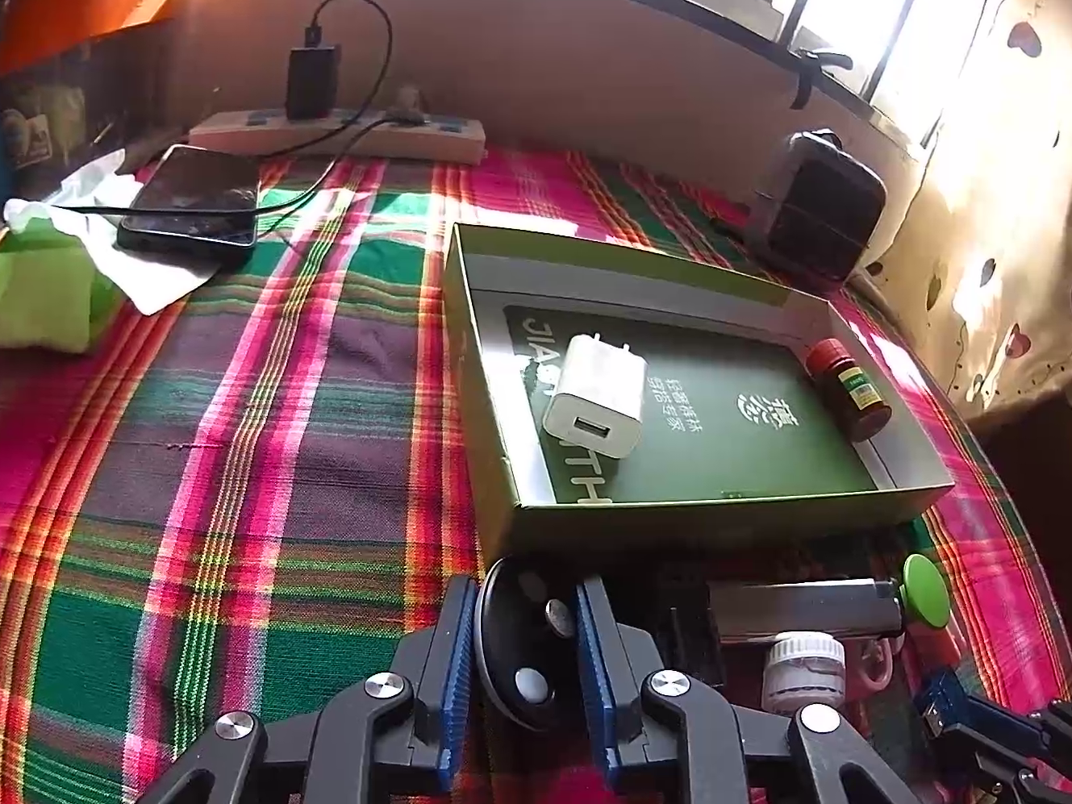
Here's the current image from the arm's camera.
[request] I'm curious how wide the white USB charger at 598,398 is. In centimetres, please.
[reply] 3.0 cm or so.
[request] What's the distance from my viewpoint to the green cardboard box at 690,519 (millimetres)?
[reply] It's about 134 mm away.
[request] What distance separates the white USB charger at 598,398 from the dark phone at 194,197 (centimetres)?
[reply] I'd say 24.6 cm.
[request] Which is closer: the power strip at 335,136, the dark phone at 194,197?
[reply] The nearer one is the dark phone.
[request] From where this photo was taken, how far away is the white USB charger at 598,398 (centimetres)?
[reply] Looks like 16.6 cm.
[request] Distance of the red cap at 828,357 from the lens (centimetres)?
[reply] Roughly 24.2 cm.
